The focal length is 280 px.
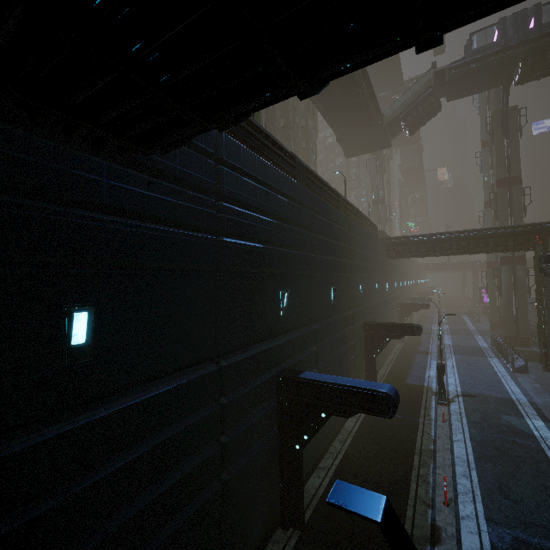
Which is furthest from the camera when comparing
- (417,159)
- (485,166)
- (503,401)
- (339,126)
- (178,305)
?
(417,159)

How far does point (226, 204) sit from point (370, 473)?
1196cm

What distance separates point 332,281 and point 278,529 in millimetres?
10214

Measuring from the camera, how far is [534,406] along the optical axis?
653 inches

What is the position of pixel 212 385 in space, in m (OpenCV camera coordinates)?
(-1.48, 2.62, 6.52)

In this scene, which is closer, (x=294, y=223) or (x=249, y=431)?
(x=249, y=431)

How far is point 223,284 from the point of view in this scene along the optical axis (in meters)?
7.31

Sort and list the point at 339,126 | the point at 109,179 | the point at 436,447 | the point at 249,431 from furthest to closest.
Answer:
the point at 339,126, the point at 436,447, the point at 249,431, the point at 109,179

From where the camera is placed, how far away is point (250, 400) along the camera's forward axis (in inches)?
306

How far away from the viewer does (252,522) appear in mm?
7973

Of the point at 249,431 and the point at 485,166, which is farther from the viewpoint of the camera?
the point at 485,166

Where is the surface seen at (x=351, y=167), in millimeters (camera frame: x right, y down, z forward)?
(19700, -27625, 70438)

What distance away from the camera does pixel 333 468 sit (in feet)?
38.0

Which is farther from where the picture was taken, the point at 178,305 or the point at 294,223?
the point at 294,223

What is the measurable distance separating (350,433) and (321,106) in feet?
97.5

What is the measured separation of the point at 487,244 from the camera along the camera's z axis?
79.2ft

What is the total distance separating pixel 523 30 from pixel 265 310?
126 ft

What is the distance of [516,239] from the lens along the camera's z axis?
23.2 metres

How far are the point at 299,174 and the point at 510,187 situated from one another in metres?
32.2

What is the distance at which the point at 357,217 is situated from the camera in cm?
2075

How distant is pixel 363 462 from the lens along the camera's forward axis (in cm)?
1192

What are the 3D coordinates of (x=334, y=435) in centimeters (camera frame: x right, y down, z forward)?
(307, 823, 1412)

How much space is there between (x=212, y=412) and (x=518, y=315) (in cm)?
3763
